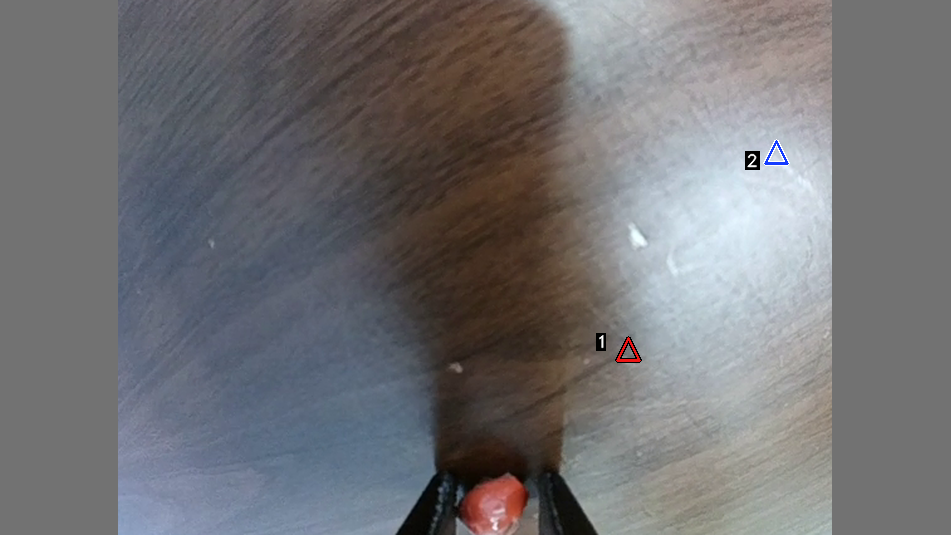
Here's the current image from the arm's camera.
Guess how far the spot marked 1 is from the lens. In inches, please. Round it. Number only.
3

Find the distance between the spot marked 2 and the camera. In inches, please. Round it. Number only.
2

